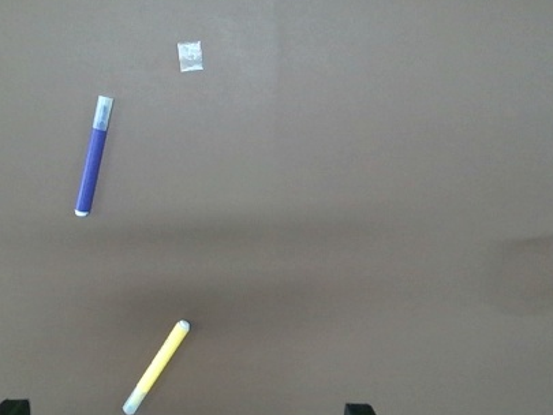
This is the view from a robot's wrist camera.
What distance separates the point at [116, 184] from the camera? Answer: 0.568 metres
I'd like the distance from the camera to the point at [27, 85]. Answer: 0.540 metres
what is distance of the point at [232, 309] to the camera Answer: 0.606 metres
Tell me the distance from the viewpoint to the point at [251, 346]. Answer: 0.616 metres
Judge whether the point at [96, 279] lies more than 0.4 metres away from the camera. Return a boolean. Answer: true
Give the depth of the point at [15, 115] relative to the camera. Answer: 0.543 metres
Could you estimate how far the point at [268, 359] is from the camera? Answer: 0.622 metres
